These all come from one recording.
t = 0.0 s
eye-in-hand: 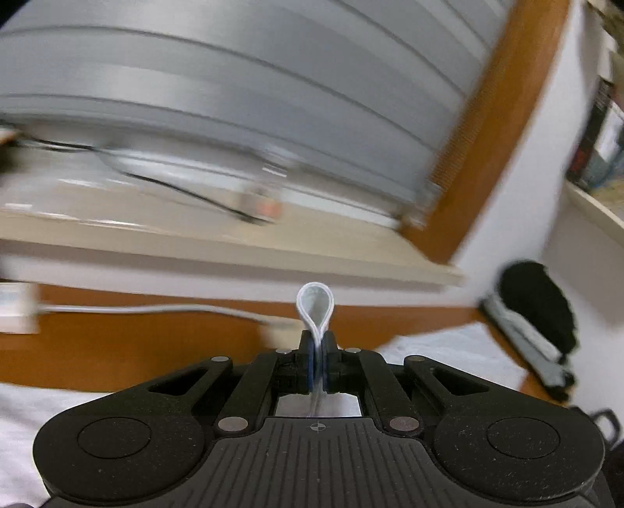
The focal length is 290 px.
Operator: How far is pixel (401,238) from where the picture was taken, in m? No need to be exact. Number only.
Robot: 0.52
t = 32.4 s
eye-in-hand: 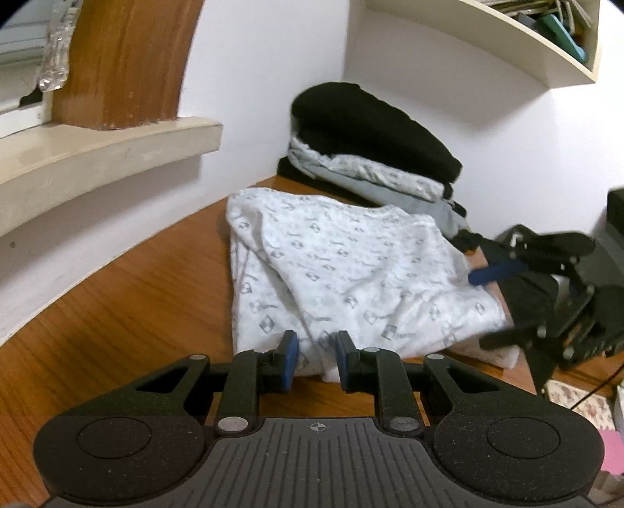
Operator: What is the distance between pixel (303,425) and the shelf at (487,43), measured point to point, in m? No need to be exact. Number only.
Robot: 0.79
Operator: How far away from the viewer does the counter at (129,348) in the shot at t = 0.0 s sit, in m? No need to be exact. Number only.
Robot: 0.24
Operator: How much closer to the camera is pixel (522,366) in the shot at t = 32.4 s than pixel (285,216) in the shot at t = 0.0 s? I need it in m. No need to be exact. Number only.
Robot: 0.13
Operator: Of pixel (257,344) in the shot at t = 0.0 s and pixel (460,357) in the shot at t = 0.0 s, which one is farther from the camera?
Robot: pixel (460,357) in the shot at t = 0.0 s
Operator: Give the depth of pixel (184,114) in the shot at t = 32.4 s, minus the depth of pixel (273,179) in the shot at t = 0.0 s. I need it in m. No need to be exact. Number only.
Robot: -0.09
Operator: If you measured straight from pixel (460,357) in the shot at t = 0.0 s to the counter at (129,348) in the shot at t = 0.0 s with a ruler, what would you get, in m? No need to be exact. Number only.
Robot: 0.50
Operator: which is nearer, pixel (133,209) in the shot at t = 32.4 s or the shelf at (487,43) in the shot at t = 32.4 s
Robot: pixel (133,209) in the shot at t = 32.4 s
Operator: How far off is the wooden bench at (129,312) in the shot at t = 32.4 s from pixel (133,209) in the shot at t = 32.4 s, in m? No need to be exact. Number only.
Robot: 0.10
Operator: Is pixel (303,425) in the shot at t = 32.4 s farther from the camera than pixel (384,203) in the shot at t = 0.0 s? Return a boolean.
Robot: false
